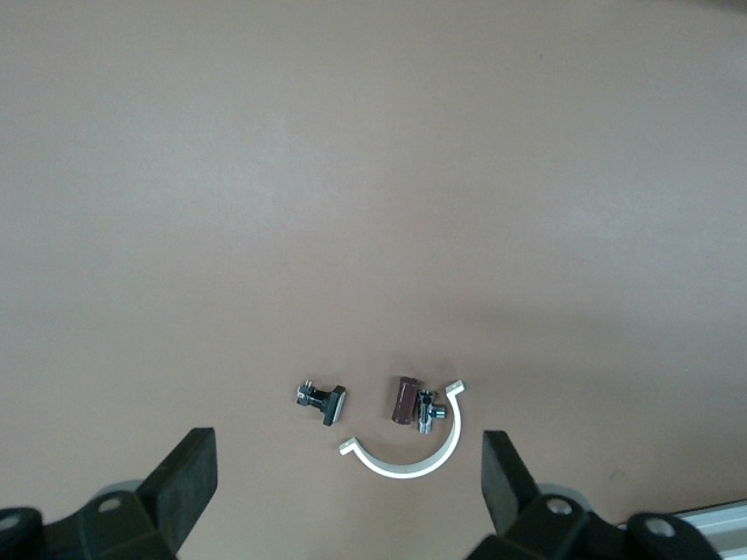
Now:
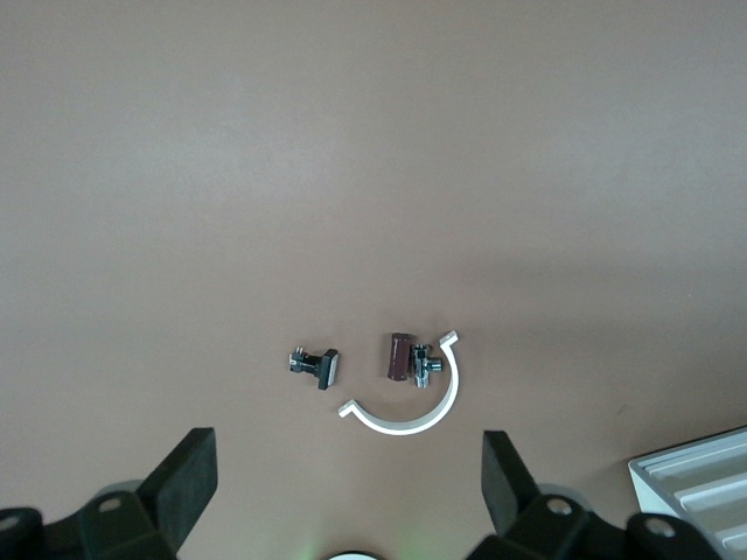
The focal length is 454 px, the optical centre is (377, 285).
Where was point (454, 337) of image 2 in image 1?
[460, 387]
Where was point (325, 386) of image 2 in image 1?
[329, 422]
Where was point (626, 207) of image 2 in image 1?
[633, 279]
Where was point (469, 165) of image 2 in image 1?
[491, 224]
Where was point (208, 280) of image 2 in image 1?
[227, 306]
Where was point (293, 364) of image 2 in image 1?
[300, 397]
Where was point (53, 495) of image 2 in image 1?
[37, 506]
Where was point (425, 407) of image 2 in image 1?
[425, 452]
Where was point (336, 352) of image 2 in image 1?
[344, 390]
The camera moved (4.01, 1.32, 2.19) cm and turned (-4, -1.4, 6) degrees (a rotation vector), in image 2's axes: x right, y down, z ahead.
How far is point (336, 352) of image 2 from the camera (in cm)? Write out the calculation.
In image 1: (344, 390)
Lens distortion: small
Without the rotation = (344, 390) rotated by (4, 1.4, -6) degrees = (365, 359)
Disparity in x = 365 - 336 = 29 px
Pixels from centre = 365 - 377 = -12 px
Depth = (focal length × move right - pixels from centre × move ahead) / disparity = (454 × 4.01 - (-12) × 2.19) / 29 = (1820.54 - (-26.28)) / 29 = 1846.82 / 29 = 63.7 cm
